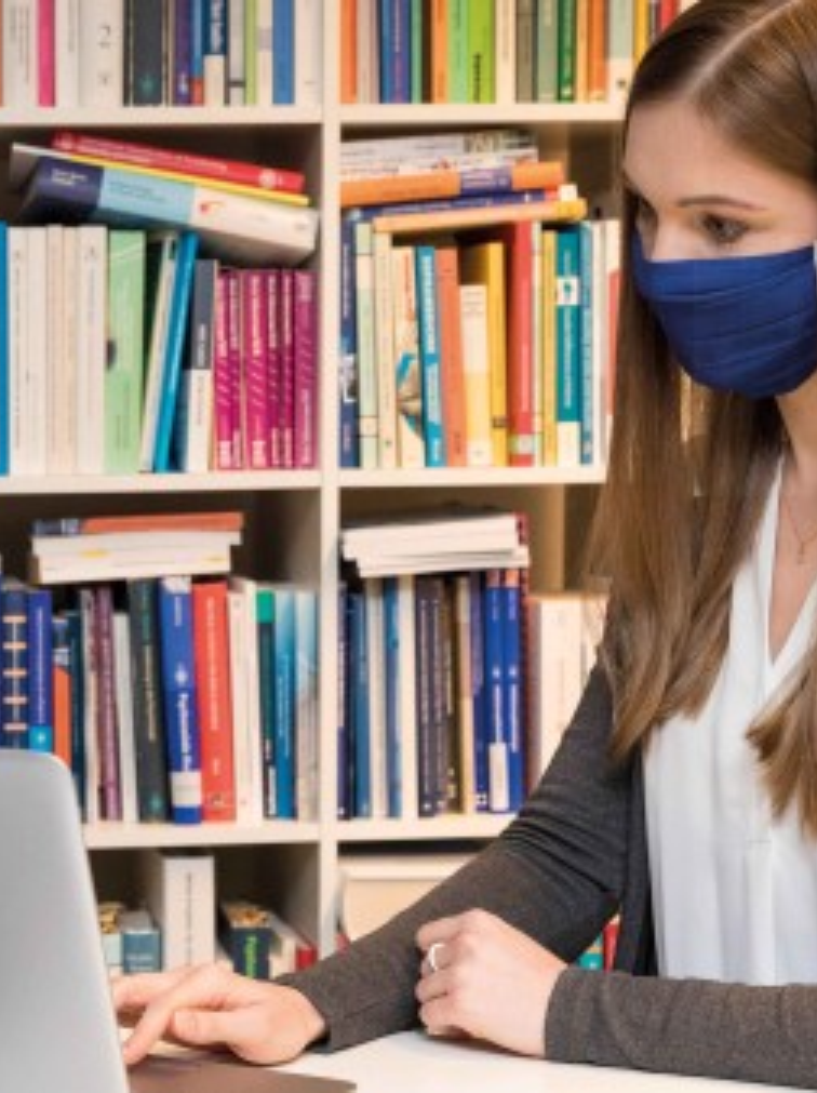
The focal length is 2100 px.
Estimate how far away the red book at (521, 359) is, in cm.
278.5
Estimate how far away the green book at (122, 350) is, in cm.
273.8
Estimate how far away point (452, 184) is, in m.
2.764
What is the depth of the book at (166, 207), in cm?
270.3
